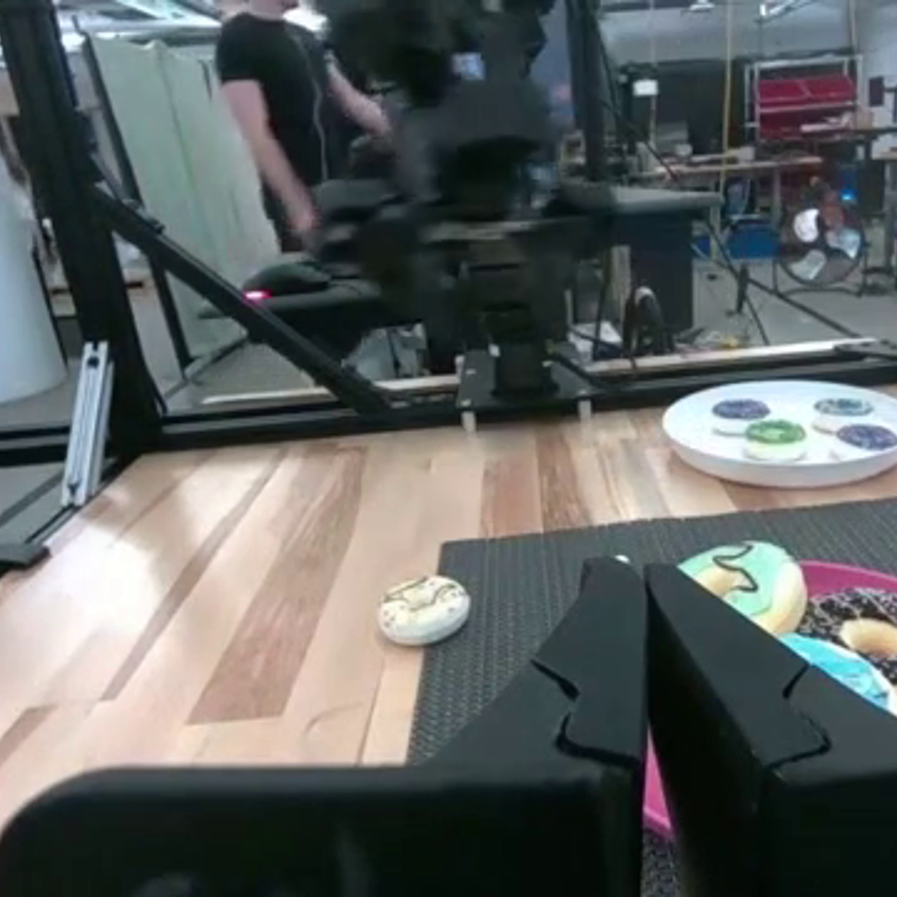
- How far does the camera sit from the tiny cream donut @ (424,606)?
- That's 43.0cm.
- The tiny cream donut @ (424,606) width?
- Close to 4.8cm.
